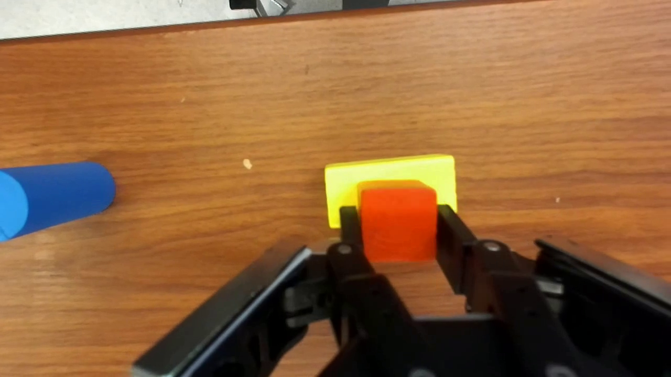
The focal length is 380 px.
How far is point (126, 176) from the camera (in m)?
0.208
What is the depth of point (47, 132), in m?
0.206
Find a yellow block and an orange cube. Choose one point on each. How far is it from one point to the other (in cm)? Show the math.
Yellow block: pixel (390, 168), depth ~ 17.6 cm
Orange cube: pixel (399, 224), depth ~ 15.7 cm
Gap in the image plane ~ 2.4 cm
Depth gap = 17.6 - 15.7 = 1.9 cm
Straight-line distance = sqrt(gap in the image plane**2 + depth gap**2) = sqrt(2.4**2 + 1.9**2) = 3.1 cm
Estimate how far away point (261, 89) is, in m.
0.201
